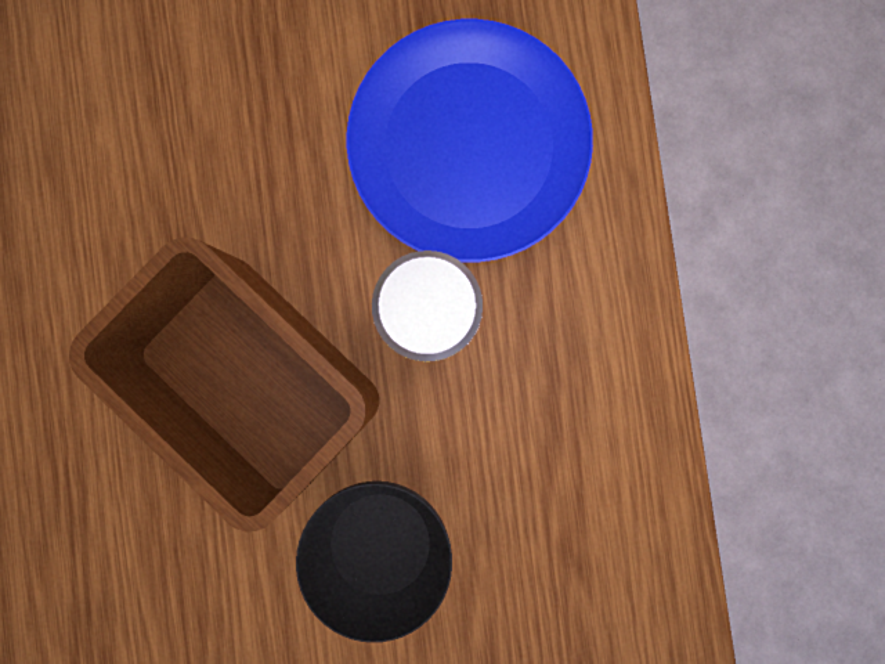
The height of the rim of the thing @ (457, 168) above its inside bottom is 1.1 cm.
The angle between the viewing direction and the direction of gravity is 2°.
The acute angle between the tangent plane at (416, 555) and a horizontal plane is 0°.
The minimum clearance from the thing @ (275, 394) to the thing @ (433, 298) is 3.3 cm.
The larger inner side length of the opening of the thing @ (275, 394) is 13.8 cm.
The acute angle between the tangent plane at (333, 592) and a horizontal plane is 57°.
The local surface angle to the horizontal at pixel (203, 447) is 90°.
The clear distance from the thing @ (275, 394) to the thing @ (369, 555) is 1.4 cm.
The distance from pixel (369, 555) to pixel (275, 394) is 12.6 cm.
